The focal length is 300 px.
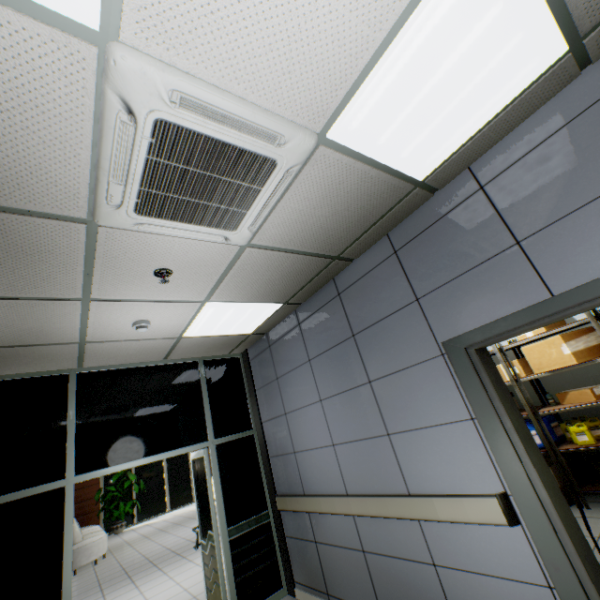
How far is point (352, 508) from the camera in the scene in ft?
9.85

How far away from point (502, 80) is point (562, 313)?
137cm

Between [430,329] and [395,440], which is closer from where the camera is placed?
[430,329]

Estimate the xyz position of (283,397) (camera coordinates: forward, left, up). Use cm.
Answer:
(414, 23, -134)

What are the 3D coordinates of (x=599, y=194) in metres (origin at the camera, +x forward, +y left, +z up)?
(1.68, -1.68, 0.59)

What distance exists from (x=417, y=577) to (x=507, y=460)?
141cm

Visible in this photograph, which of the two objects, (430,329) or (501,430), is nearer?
(501,430)

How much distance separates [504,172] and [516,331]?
1.08 metres

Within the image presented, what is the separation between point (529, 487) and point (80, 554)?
36.3ft

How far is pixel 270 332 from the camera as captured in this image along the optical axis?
4449mm

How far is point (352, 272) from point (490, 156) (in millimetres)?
1501

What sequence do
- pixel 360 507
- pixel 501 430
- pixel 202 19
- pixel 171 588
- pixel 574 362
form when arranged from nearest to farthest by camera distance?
pixel 202 19
pixel 501 430
pixel 360 507
pixel 574 362
pixel 171 588

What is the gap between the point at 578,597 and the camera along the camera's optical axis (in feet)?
5.53

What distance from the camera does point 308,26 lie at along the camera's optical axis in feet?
3.91

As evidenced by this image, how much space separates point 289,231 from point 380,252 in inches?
39.2

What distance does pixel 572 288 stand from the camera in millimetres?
1760

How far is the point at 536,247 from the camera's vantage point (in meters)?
1.90

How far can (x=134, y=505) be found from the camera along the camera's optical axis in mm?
12992

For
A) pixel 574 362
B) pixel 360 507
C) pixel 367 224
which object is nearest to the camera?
pixel 367 224

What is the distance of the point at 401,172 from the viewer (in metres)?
2.13

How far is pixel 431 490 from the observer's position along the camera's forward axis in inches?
95.1

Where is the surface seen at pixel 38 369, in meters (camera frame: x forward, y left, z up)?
(3.54, 3.08, -0.82)

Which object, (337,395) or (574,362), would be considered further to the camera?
(574,362)
